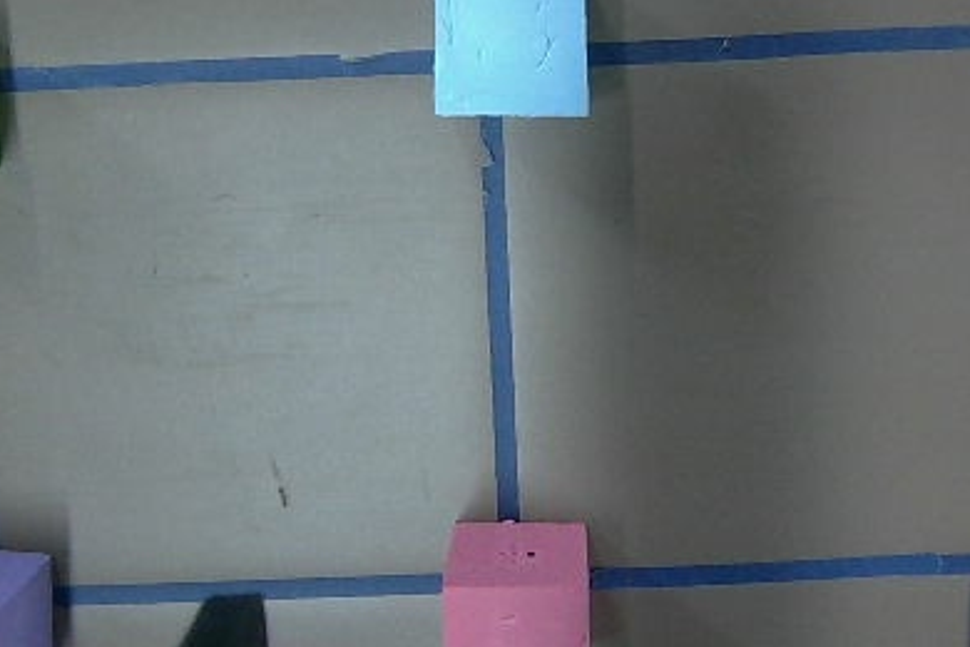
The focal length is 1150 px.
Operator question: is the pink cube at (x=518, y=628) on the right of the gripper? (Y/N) N
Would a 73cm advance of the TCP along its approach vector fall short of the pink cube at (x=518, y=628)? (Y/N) N
